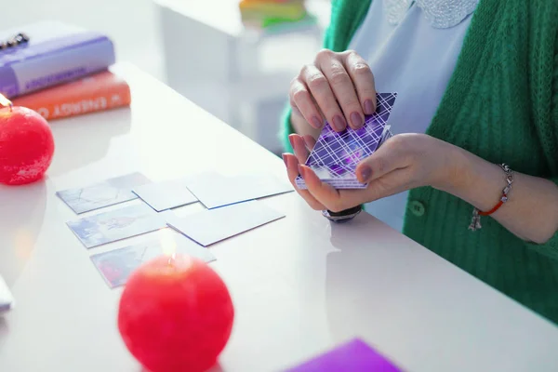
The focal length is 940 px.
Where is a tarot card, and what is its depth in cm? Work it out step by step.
Pixel: (140, 255)
Edge pixels: (97, 268), (208, 249)
Span in pixels = √((208 - 97)² + (268 - 249)²) = 113 px
Actual span ≈ 9.8 cm
Depth = focal length · actual span / span in pixels = 940 · 9.8 / 113 = 81.5 cm
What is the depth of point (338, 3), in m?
1.120
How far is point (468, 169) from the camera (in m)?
0.900
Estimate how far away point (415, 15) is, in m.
1.034
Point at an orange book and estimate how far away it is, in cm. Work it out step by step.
Pixel: (78, 97)
Edge pixels: (14, 105), (129, 88)
Span in pixels = √((129 - 14)² + (105 - 88)²) = 116 px
Actual span ≈ 13.7 cm
Depth = focal length · actual span / span in pixels = 940 · 13.7 / 116 = 111.0 cm
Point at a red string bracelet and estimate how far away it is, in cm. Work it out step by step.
Pixel: (499, 204)
Edge pixels: (472, 230), (512, 173)
Span in pixels = √((512 - 472)² + (230 - 173)²) = 70 px
Actual span ≈ 7.1 cm
Depth = focal length · actual span / span in pixels = 940 · 7.1 / 70 = 95.3 cm
